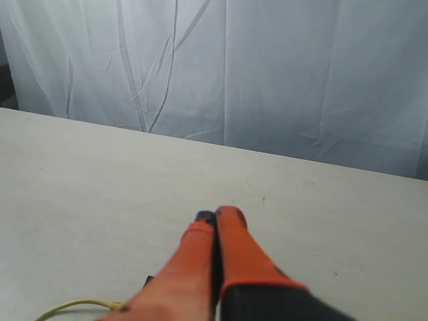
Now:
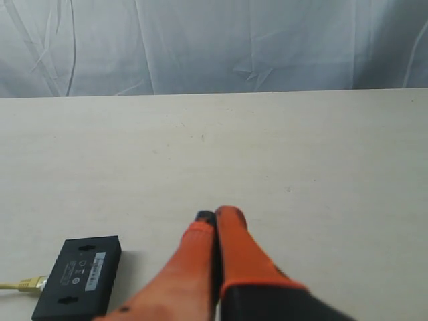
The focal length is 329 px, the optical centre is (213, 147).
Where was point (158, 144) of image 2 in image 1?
[225, 198]
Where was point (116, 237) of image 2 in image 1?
hidden
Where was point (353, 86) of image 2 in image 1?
[415, 175]
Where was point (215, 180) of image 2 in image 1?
[269, 246]
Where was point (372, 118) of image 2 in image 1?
[427, 215]
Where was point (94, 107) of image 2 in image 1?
[175, 149]
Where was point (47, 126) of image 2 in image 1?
[136, 160]
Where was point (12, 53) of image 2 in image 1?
[116, 86]
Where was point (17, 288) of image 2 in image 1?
[109, 307]
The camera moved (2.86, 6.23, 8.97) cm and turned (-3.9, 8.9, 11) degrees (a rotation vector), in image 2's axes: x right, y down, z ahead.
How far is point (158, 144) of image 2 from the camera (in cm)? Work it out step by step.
Match in image 1: (225, 198)
Lens distortion: small
With the camera's turn undone = (225, 198) rotated by (3.9, -8.9, -11) degrees = (181, 177)
Disparity in y = 177 - 144 = 33 px
Pixels from centre = 177 - 147 = 30 px
Depth = (focal length × move down - pixels from centre × move ahead) / disparity = (329 × 6.23 - 30 × 8.97) / 33 = (2049.67 - 269.1) / 33 = 1780.57 / 33 = 54.0 cm
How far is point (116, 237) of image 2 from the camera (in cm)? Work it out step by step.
Match in image 1: hidden, so can't triangulate
Estimated depth ≈ 34.2 cm
